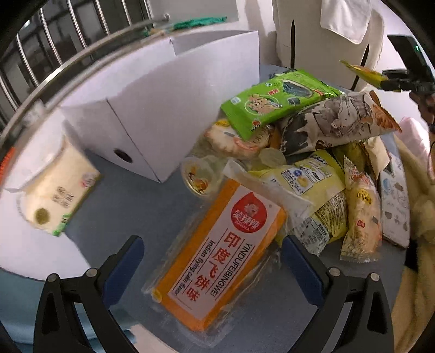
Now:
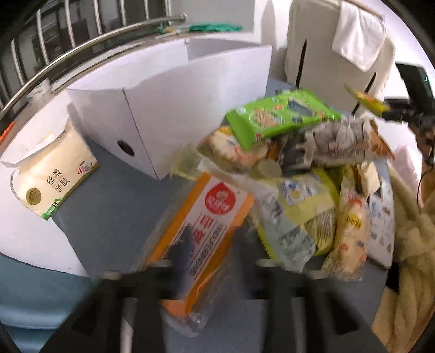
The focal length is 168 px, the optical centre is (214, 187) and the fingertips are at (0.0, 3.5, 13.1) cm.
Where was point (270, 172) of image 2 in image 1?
[274, 160]
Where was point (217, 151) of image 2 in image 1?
[217, 145]
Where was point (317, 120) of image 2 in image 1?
[316, 99]
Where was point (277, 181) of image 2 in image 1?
[281, 169]
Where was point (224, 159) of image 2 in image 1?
[224, 152]
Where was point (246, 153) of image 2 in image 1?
[247, 143]
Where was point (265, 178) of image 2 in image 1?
[268, 167]
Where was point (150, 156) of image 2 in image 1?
[148, 160]
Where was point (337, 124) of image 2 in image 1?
[336, 100]
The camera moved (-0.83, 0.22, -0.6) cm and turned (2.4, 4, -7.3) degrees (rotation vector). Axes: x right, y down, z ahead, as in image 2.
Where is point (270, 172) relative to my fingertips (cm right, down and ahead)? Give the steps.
Match in image 1: (274, 160)
Lens distortion: small
Without the rotation = (274, 160) rotated by (-2.4, -4, 7.3) degrees = (263, 175)
Shift in x = 263 - 270 = -7 px, too small to triangulate
Depth ~ 16.3 cm
Right of the camera ~ 5.7 cm
Down from the camera ~ -1.6 cm
From the fingertips = (right, down, depth) - fingertips = (5.7, -1.6, 16.3) - (0.0, 3.5, 13.1) = (5.7, -5.1, 3.2) cm
If I closed now, would that point be between the fingertips? no
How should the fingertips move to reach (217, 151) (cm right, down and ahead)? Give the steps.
Match in image 1: (217, 145)
Lens distortion: small
Without the rotation = (217, 145) rotated by (-2.4, -4, 7.3) degrees = (210, 152)
Shift in x = 210 - 217 = -7 px, too small to triangulate
Depth ~ 19.4 cm
Right of the camera = (x - centre x) * depth / focal length = (217 - 214) * 19.4 / 168 = 0.3 cm
Down from the camera = (y - centre y) * depth / focal length = (151 - 187) * 19.4 / 168 = -4.2 cm
From the fingertips = (right, down, depth) - fingertips = (0.3, -4.2, 19.4) - (0.0, 3.5, 13.1) = (0.3, -7.7, 6.3) cm
If I closed now, would that point be between the fingertips? no
